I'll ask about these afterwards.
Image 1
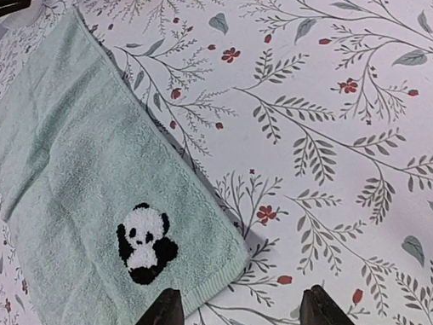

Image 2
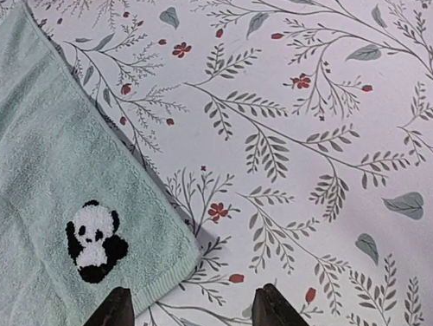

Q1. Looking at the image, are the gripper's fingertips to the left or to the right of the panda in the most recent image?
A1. right

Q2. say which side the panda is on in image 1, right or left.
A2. left

